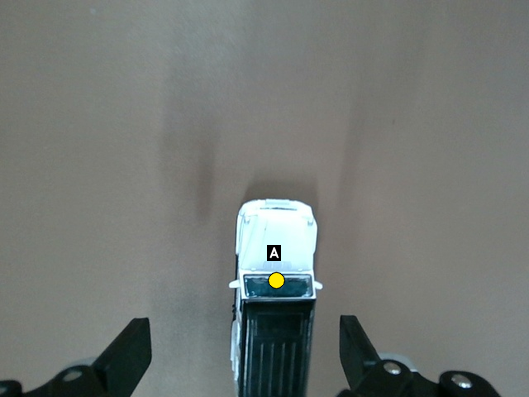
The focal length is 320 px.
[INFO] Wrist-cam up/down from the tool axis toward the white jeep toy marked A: up
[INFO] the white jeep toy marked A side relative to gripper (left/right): right
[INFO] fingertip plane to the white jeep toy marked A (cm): 3
